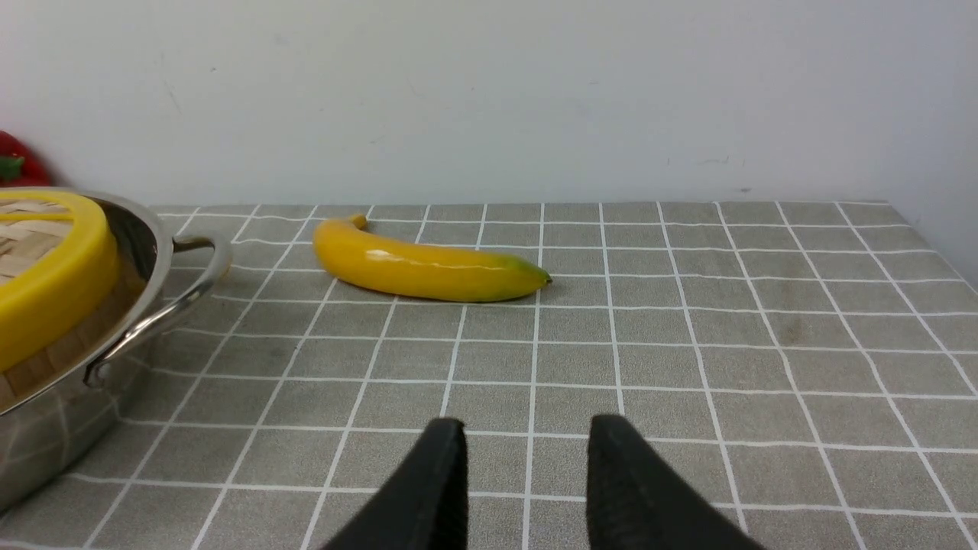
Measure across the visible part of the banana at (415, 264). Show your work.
True size ≈ 16.2 cm
Edges: (313, 238), (529, 295)
Apparent size = √((529 - 313)² + (295 - 238)²) = 223 px
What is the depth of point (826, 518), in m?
0.30
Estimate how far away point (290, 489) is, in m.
0.34
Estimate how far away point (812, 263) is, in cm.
49.2
